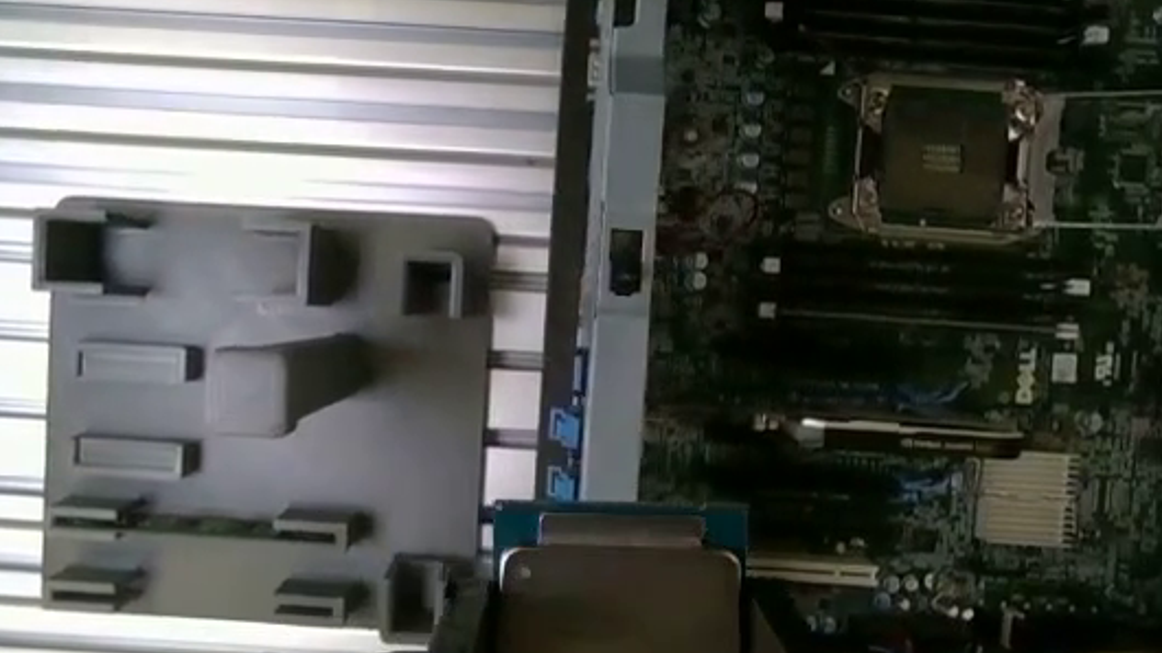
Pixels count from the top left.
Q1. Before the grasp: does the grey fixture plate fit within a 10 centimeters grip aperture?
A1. No

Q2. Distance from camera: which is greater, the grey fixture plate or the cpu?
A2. grey fixture plate

